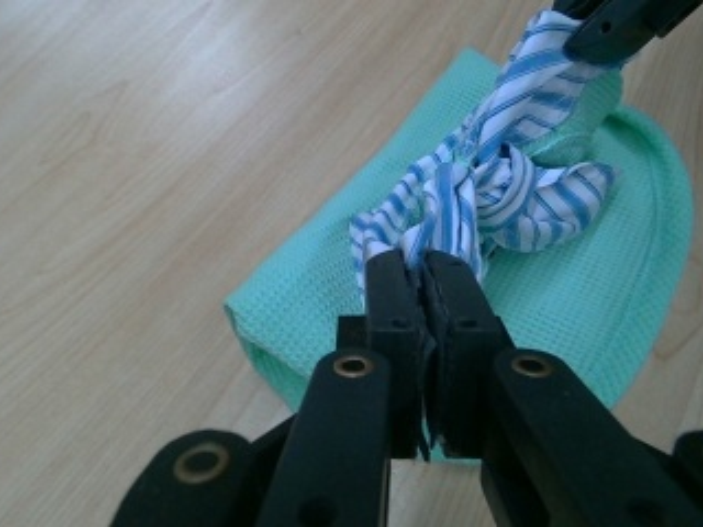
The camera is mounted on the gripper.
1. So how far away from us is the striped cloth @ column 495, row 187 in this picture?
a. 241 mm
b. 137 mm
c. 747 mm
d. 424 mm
b. 137 mm
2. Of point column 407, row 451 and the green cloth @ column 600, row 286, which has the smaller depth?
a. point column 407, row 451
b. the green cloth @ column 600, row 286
a. point column 407, row 451
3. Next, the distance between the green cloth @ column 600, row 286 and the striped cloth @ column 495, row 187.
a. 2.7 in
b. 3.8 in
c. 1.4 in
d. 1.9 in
a. 2.7 in
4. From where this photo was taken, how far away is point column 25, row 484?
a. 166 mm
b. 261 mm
a. 166 mm
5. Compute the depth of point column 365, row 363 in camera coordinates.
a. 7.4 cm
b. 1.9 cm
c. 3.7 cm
a. 7.4 cm
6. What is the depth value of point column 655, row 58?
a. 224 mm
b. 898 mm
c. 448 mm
a. 224 mm
